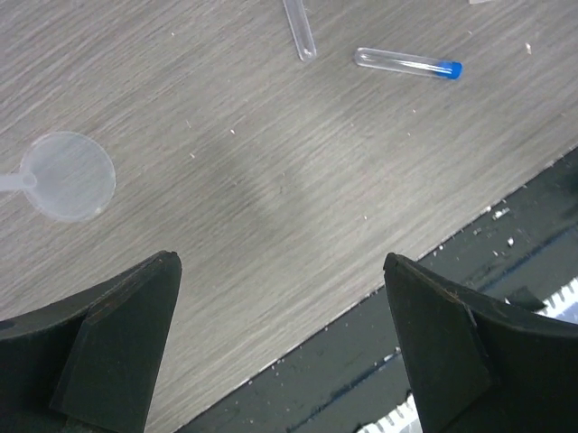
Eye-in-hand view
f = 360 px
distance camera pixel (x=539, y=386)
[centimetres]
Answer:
6.1
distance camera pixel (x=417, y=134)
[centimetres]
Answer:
28.5
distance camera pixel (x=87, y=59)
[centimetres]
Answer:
24.2
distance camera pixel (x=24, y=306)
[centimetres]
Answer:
26.0
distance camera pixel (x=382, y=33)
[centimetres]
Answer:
26.9
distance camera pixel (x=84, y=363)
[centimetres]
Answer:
7.9
